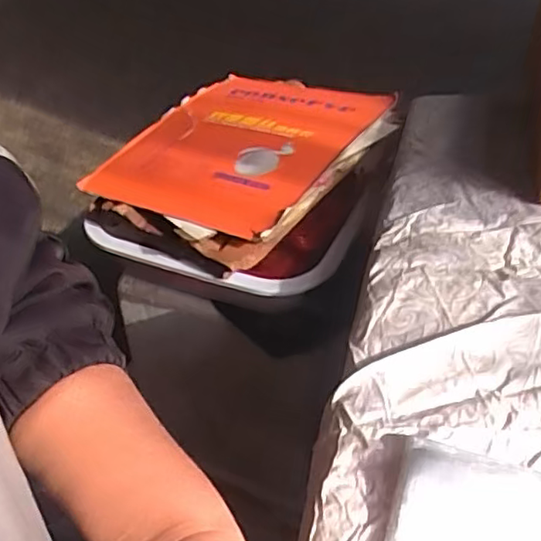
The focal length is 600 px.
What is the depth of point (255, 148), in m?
0.692
